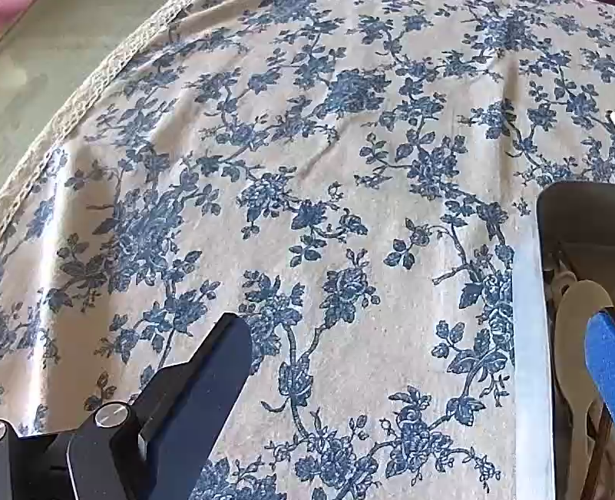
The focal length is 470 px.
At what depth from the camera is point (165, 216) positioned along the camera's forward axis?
29.6 cm

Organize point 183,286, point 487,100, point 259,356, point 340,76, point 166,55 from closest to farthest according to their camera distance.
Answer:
point 259,356, point 183,286, point 487,100, point 340,76, point 166,55

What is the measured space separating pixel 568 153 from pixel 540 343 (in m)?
0.19

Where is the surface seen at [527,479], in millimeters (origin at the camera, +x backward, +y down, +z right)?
(-169, 101, 86)

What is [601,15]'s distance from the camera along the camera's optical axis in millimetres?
429

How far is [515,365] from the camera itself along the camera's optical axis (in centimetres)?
21.3

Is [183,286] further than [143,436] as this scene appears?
Yes

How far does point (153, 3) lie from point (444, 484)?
55.6 cm

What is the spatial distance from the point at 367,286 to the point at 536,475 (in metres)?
0.14

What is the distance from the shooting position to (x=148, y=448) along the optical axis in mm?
78

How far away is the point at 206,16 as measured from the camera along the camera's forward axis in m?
0.45

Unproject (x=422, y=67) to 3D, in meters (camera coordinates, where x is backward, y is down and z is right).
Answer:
(-0.369, -0.153, 0.094)

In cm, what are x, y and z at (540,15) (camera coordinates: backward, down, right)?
(-42.3, -25.6, 24.7)

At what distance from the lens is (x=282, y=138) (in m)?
0.33

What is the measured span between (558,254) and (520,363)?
0.252 feet

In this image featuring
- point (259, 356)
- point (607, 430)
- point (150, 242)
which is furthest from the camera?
point (150, 242)

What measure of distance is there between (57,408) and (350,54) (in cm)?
35.2

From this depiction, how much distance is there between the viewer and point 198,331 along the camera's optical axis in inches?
9.75

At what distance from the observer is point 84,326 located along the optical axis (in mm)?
250

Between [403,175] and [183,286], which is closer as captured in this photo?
[183,286]

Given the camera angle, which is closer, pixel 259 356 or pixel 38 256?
pixel 259 356

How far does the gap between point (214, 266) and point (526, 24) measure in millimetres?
391

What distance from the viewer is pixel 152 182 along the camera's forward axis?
12.44 inches
